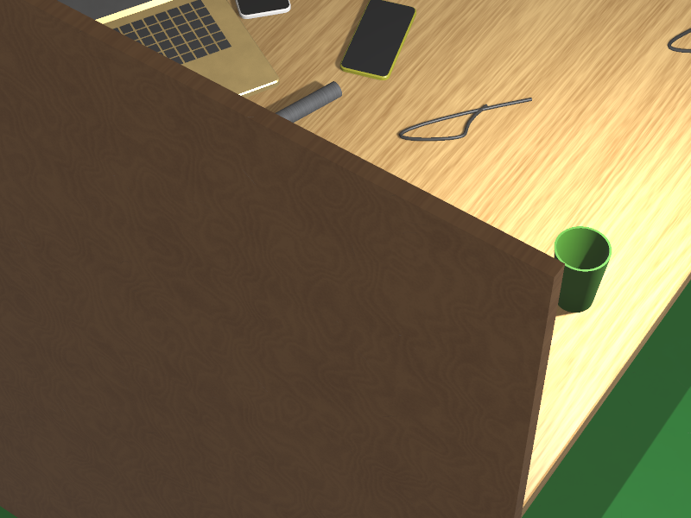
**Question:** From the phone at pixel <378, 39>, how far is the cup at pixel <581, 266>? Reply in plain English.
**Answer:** Close to 1.7 ft.

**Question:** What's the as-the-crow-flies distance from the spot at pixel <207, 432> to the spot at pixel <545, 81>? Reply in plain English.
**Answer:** I get 2.3 ft.

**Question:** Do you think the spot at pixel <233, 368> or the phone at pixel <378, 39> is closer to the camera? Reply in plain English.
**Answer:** The spot at pixel <233, 368> is closer.

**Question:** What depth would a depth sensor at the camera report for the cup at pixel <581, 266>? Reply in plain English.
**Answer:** I'd say 7.0 ft.

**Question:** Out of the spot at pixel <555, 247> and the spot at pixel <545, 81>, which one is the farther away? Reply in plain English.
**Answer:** It would be the spot at pixel <545, 81>.

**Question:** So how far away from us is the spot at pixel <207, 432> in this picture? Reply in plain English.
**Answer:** About 7.3 ft from the camera.

